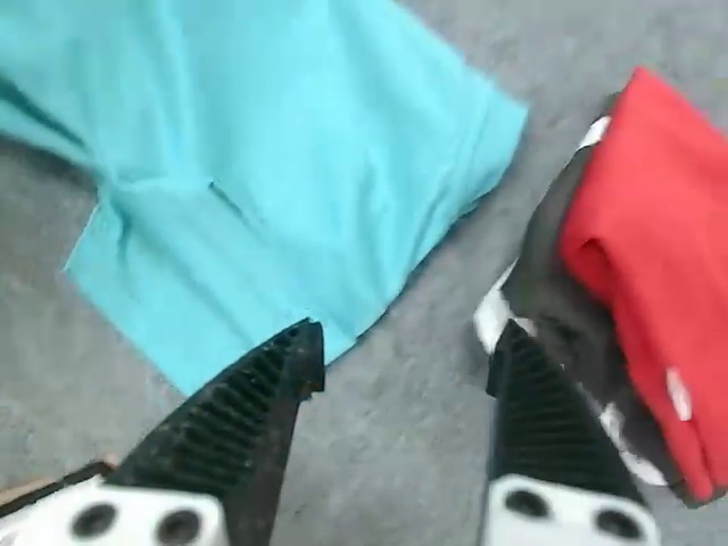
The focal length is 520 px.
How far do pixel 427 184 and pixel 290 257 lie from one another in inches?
3.11

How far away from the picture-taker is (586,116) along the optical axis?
284 millimetres

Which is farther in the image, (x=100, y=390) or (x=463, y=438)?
(x=463, y=438)

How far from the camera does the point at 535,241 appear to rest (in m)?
0.237

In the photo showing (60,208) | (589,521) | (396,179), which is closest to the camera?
(589,521)

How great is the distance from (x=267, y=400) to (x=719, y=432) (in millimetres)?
209

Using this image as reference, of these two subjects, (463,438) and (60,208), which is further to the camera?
(463,438)

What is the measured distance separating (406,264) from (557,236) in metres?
0.073

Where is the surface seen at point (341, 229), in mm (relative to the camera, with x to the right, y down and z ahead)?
(-8, -18, 255)

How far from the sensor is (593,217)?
207mm

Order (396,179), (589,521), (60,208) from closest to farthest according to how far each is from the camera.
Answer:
(589,521)
(60,208)
(396,179)

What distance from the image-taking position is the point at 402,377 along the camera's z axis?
0.268 metres

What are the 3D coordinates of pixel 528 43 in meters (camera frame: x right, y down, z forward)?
(0.090, -0.117, 0.273)

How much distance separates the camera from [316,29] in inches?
9.73

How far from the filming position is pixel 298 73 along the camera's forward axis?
24.6 centimetres

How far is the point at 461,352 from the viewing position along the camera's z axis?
27.4 cm

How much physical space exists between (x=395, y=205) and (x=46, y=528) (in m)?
0.211

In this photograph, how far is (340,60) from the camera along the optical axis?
0.822 feet

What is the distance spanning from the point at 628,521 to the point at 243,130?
0.708 feet

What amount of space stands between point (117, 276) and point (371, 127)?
0.452 ft

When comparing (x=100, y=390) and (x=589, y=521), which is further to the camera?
(x=100, y=390)

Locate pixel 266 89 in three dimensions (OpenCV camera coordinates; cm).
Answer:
(-4.3, -8.3, 24.3)

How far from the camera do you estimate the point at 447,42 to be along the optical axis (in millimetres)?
262
